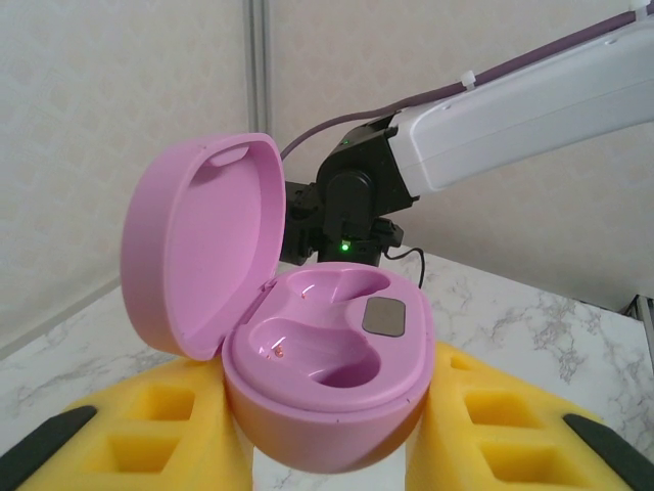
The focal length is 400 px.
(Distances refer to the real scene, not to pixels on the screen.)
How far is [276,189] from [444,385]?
6.3 centimetres

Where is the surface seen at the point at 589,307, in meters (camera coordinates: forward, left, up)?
(0.603, -0.404, -0.096)

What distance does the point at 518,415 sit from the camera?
0.064 metres

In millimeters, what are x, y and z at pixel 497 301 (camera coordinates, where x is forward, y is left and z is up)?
(606, -263, -86)

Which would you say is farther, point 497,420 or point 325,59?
point 325,59

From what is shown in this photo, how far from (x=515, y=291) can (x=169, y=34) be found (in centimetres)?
65.2

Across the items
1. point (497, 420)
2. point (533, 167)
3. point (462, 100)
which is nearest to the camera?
point (497, 420)

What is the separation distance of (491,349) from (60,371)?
0.531m

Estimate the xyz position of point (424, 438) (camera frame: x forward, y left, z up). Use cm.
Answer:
(6.6, -1.7, -3.2)

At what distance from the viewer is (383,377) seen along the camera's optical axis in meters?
0.064

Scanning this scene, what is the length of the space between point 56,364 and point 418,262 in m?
0.534

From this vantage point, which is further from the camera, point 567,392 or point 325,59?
point 325,59

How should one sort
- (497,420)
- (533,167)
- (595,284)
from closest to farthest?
1. (497,420)
2. (533,167)
3. (595,284)

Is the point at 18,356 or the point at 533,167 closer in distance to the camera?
the point at 18,356

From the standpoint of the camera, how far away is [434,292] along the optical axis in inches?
24.29

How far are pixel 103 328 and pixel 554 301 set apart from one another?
2.141 ft

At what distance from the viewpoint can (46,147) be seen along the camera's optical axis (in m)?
0.472

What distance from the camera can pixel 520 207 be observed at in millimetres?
661

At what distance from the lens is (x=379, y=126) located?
30.4 cm

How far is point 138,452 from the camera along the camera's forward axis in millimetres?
55

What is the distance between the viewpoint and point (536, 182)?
63.1cm

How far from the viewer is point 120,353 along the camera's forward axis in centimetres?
48.6

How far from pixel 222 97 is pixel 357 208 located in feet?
1.747
